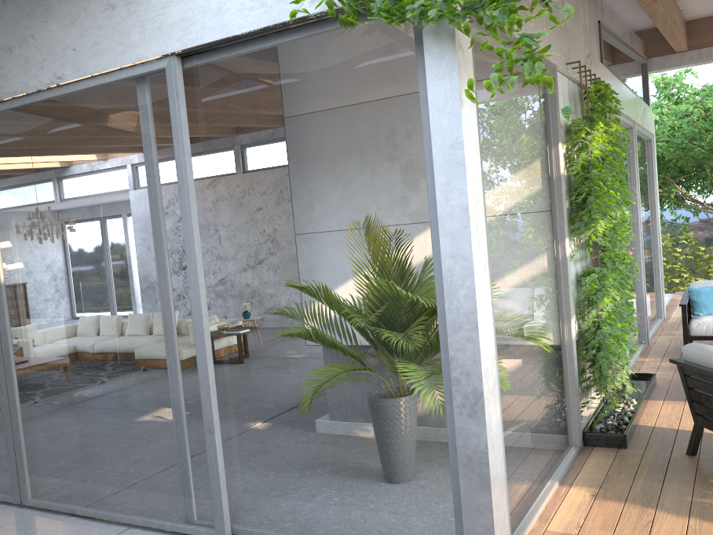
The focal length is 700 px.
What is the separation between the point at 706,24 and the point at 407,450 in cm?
867

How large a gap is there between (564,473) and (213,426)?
2.23 meters

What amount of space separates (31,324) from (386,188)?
273cm

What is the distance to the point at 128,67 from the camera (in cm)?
396

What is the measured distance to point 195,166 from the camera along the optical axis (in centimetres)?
391

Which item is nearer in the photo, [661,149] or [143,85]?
[143,85]

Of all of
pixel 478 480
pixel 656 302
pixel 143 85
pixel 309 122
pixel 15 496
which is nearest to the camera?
pixel 478 480

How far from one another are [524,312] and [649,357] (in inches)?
173

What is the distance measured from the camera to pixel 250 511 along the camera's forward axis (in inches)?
155

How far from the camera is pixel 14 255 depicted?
15.1 ft

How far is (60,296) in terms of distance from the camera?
443 centimetres

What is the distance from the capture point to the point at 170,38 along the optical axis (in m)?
3.79

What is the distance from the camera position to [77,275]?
4.34 metres

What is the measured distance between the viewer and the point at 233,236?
3.82m

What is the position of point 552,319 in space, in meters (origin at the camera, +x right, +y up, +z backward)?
(1.27, -0.34, -4.50)

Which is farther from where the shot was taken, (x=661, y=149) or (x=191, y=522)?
(x=661, y=149)

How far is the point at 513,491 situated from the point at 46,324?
3080mm

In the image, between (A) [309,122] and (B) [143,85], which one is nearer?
(A) [309,122]

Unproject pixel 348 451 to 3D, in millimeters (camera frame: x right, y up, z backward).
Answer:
(-43, -952, -3591)

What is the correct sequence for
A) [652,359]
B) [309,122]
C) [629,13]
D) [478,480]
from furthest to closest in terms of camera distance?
[629,13]
[652,359]
[309,122]
[478,480]

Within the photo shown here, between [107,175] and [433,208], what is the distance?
2061 millimetres

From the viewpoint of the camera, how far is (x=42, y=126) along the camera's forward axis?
4367mm

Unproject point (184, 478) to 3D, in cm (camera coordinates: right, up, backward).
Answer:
(-101, -123, -405)
